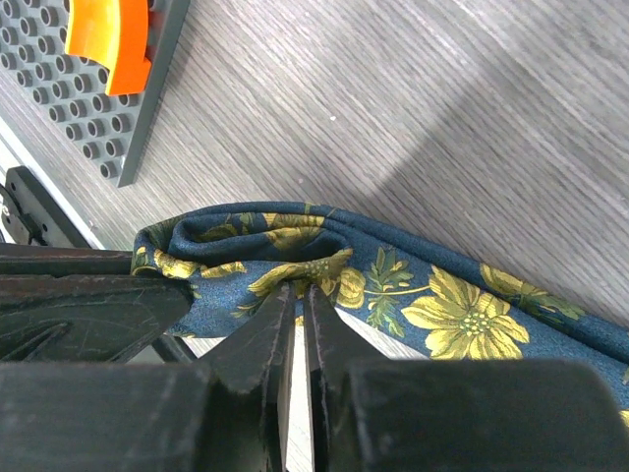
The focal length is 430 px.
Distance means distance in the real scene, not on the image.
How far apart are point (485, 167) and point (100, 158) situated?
199 mm

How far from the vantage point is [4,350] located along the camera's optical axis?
0.102m

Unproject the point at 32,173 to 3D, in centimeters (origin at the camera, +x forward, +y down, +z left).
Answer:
(30.0, -4.5, 20.3)

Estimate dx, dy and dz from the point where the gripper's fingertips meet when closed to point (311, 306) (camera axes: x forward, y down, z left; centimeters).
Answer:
(-3.0, 0.0, -0.5)

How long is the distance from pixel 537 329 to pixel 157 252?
0.119m

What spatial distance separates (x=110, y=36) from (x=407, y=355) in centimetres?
18.0

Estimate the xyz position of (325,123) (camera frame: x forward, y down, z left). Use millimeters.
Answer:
(162, -43, -4)

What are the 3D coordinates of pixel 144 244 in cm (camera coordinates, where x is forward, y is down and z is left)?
(12.4, 0.2, 5.0)

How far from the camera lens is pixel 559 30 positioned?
0.378 ft

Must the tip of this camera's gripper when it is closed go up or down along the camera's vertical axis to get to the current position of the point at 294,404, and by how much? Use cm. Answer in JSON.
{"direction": "down", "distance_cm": 7.2}

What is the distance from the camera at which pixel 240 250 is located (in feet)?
0.448

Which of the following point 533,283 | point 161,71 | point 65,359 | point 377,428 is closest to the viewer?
point 377,428

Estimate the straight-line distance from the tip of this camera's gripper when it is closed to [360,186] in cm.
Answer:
4.8

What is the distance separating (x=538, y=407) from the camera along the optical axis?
3.2 centimetres

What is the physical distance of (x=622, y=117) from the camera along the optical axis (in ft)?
0.376

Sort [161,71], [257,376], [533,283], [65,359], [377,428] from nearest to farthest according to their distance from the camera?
[377,428] < [257,376] < [65,359] < [533,283] < [161,71]

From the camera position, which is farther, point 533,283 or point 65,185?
point 65,185

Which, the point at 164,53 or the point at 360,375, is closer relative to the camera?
the point at 360,375

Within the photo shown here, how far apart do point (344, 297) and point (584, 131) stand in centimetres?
9.1

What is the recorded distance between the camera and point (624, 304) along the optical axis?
0.129 m

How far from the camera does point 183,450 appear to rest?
33 mm

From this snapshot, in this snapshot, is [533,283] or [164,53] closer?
[533,283]

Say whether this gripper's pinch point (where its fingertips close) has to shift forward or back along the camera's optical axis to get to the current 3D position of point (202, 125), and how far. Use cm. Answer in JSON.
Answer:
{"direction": "forward", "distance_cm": 4.7}

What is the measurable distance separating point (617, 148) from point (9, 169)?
1.146ft

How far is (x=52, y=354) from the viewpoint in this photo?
0.112 metres

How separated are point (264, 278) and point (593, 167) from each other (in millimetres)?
101

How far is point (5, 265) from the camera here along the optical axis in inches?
4.20
